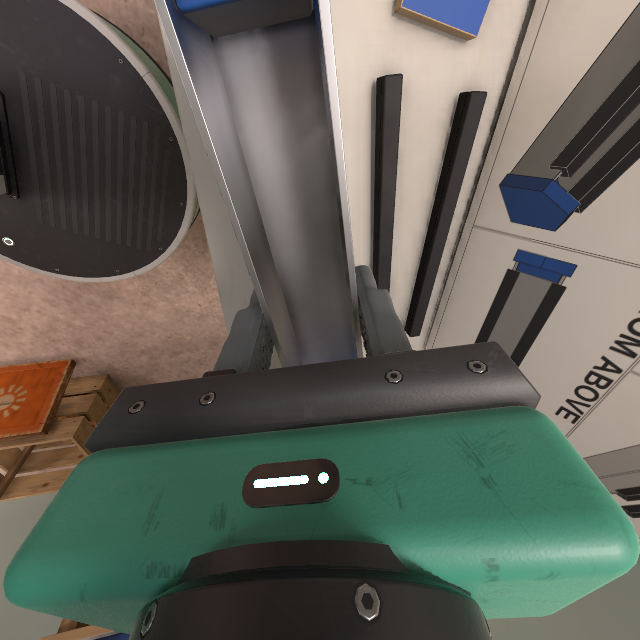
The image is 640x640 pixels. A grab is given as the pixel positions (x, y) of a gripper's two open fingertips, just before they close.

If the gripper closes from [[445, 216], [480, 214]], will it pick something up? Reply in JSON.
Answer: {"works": false, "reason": "finger_hits_object"}

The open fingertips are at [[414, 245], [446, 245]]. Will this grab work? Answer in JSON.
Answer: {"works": true}

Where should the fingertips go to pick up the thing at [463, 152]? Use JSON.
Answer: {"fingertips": [[414, 241], [449, 239]]}

